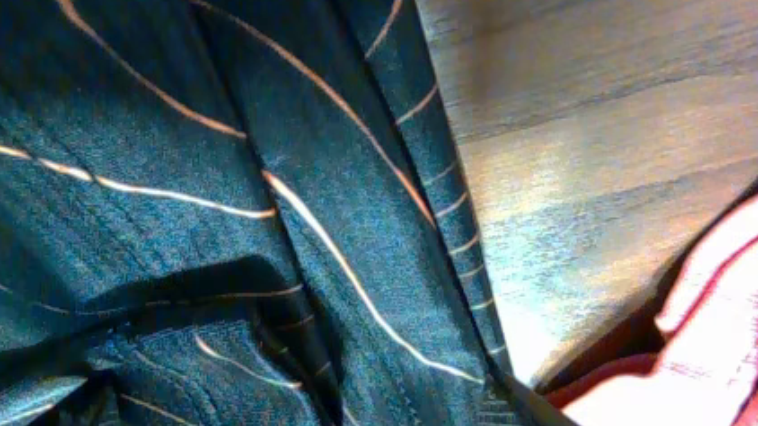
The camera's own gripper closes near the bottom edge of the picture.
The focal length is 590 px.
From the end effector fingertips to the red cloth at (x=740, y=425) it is 8 centimeters.
